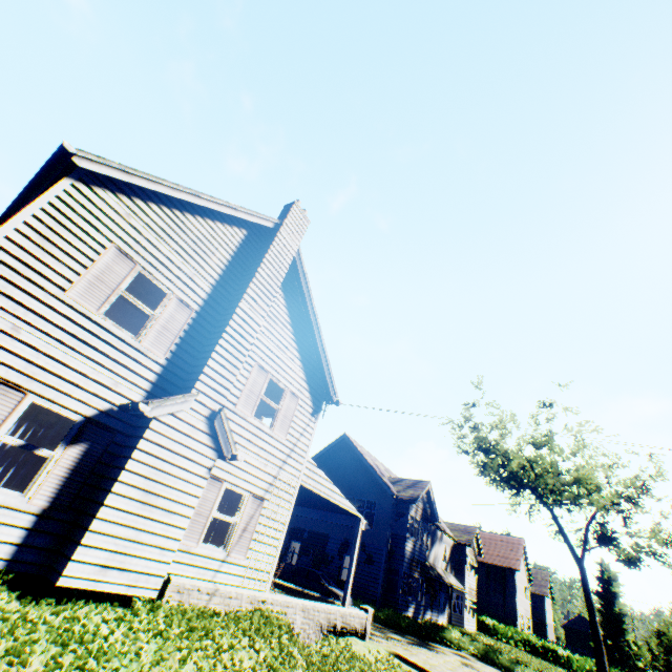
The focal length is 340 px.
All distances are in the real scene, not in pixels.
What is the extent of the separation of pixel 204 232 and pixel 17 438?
647 cm

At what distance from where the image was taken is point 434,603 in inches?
1112

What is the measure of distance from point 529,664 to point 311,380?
1100 inches

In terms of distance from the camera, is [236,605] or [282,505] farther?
[282,505]

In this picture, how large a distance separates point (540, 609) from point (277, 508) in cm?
7207

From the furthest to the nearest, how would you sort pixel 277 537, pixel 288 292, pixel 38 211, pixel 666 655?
1. pixel 666 655
2. pixel 288 292
3. pixel 277 537
4. pixel 38 211

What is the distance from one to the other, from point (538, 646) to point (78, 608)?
44955 mm

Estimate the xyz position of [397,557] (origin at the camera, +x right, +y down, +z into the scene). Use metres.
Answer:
(4.15, 14.92, 22.69)

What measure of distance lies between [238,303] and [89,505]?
575 centimetres

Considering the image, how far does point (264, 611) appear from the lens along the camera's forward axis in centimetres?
927

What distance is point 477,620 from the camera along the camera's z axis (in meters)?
36.5

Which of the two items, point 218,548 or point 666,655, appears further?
point 666,655

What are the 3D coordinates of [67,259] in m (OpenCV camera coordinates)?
(-5.57, -1.58, 6.98)

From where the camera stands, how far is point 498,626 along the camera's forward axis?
3550cm

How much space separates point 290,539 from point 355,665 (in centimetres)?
1853

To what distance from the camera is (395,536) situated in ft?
77.3

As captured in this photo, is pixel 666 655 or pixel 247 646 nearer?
pixel 247 646

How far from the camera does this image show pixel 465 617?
1212 inches

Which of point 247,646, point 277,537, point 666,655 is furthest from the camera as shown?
point 666,655

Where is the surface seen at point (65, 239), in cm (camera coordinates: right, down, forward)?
(-563, -200, 699)

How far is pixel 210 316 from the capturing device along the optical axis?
9.66m

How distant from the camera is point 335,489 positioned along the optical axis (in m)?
13.4

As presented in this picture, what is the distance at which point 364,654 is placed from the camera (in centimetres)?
1123
